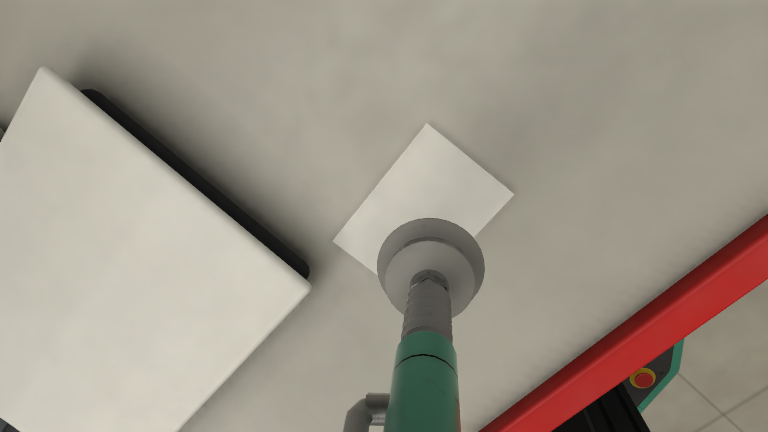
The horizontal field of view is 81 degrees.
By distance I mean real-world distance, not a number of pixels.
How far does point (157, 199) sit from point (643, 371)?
946mm

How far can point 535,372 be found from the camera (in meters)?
0.316

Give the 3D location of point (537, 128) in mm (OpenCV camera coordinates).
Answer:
(90, -51, 264)

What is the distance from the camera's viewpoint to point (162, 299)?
0.289 meters

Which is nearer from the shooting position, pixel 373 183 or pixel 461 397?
pixel 373 183

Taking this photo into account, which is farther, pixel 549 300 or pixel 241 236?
pixel 549 300

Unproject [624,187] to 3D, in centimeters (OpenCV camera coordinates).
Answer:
(14.4, -1.7, 26.9)

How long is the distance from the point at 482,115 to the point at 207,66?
0.169 m

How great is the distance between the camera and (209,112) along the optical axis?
0.929 ft

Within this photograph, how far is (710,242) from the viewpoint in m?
0.273

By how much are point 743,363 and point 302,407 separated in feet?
4.122

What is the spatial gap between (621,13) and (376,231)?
18.5cm

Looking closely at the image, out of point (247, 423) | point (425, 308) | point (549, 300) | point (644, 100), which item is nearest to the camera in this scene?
point (425, 308)

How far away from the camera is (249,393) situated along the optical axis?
351 mm

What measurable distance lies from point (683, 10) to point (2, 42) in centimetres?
40.1

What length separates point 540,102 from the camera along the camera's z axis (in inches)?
10.19

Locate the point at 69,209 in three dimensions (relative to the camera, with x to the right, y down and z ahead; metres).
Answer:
(-0.194, -0.004, 0.277)

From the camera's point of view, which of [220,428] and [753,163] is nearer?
[753,163]

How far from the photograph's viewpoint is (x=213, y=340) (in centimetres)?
29.4

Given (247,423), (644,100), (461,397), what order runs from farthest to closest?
1. (247,423)
2. (461,397)
3. (644,100)

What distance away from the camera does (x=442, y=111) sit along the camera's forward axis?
0.875 ft

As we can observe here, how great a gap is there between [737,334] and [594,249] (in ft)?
3.720

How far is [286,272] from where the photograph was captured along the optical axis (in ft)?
0.893
